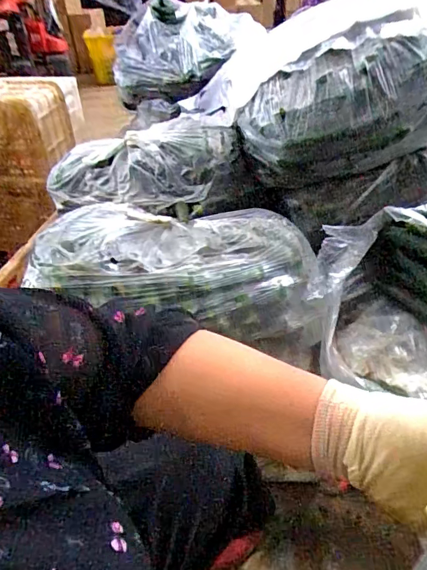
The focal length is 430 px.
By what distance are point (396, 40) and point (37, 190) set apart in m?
0.998

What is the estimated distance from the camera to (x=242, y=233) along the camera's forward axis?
2.518 ft

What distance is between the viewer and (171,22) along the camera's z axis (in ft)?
3.834

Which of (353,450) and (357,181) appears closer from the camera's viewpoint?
(353,450)

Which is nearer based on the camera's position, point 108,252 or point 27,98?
point 108,252

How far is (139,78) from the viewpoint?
1.188 metres

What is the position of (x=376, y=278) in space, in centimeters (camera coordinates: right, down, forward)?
(32.8, -1.4, 87.4)

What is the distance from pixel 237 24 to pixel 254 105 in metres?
0.361

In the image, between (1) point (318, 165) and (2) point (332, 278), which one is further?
(1) point (318, 165)

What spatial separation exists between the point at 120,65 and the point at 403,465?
1.237 m

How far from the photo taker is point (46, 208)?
1.309 metres

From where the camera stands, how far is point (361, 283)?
2.924 feet

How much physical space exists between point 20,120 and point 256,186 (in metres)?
0.712

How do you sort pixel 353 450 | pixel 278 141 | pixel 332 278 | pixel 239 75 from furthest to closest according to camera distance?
pixel 239 75 > pixel 278 141 > pixel 332 278 > pixel 353 450

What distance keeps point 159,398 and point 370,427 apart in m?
0.145

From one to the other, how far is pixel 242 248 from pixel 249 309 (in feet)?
0.358

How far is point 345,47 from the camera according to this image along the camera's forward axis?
790 mm

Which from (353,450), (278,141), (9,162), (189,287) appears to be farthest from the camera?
(9,162)

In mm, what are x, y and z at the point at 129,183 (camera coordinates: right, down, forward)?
(-174, -210, 895)

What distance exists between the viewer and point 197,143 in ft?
2.910

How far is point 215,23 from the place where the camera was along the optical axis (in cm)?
109.5

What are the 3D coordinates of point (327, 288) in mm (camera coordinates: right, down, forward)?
(193, 6, 735)

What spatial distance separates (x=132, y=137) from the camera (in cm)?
94.4
